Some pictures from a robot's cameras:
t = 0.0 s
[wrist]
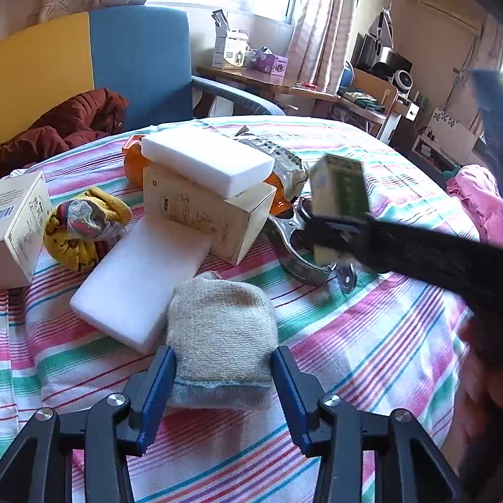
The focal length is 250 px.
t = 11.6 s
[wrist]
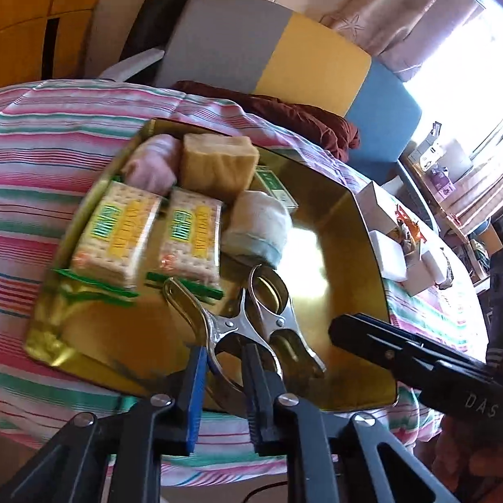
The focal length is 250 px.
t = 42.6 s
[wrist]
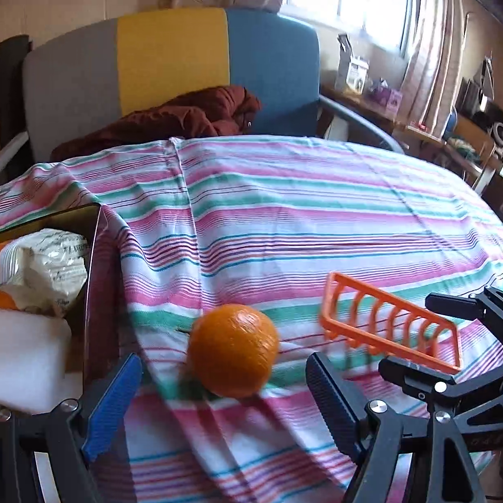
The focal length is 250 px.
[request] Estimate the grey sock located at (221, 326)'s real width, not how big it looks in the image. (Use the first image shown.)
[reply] The grey sock located at (221, 326) is roughly 0.057 m across.
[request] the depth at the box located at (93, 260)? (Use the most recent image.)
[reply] The box located at (93, 260) sits 0.137 m from the camera.
